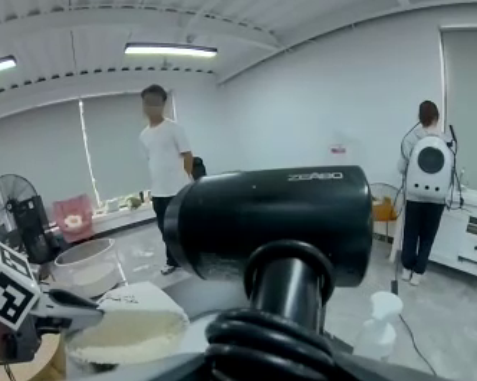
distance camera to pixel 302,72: 10.1 feet
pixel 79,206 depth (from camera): 11.2 feet
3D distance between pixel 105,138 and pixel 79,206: 4.1 feet
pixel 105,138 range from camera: 12.5 feet
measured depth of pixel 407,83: 6.4 feet
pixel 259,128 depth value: 13.2 feet
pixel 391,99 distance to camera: 6.9 feet
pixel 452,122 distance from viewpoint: 5.4 feet
